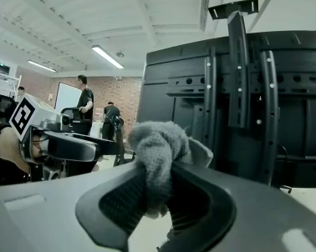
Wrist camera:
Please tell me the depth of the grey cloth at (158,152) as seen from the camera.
About 10.1cm from the camera.

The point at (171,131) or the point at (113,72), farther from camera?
The point at (113,72), I'd say.

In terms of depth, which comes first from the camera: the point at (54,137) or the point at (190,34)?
That would be the point at (54,137).

